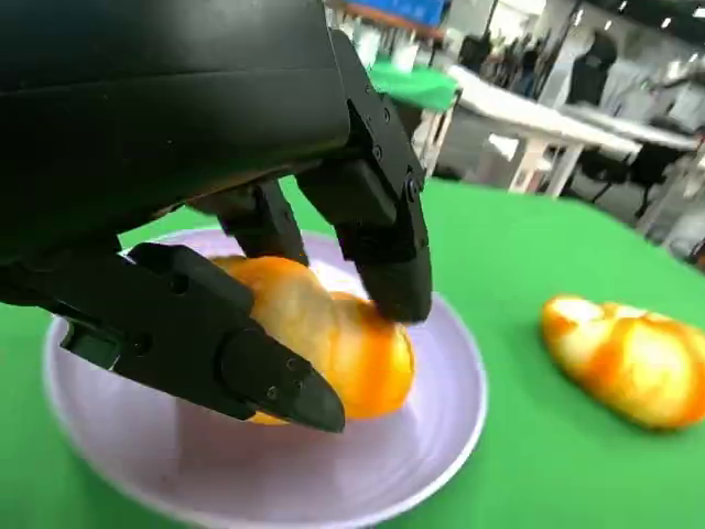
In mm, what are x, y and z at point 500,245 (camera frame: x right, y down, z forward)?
(140, -21, 428)

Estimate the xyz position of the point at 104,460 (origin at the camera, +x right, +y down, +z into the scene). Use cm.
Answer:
(-7.9, 6.0, 13.3)

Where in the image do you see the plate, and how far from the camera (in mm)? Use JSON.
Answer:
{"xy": [331, 481], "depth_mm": 170}

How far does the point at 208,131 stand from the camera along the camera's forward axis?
6.4cm

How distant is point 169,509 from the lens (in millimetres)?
125

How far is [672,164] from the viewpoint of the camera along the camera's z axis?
261.3 centimetres

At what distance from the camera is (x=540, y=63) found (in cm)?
448.1

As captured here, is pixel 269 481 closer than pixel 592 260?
Yes

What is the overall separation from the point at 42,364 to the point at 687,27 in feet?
19.635

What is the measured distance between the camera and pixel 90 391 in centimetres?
16.4

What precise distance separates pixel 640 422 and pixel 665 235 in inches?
110.25

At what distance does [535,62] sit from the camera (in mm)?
4477

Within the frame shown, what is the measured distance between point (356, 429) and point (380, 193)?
0.393ft

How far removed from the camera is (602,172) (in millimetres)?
3055

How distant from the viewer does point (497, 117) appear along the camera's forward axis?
1141 mm

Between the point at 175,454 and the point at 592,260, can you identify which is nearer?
the point at 175,454

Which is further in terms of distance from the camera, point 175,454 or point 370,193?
point 175,454

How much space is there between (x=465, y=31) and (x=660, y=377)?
114.6 centimetres

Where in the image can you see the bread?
(354, 346)
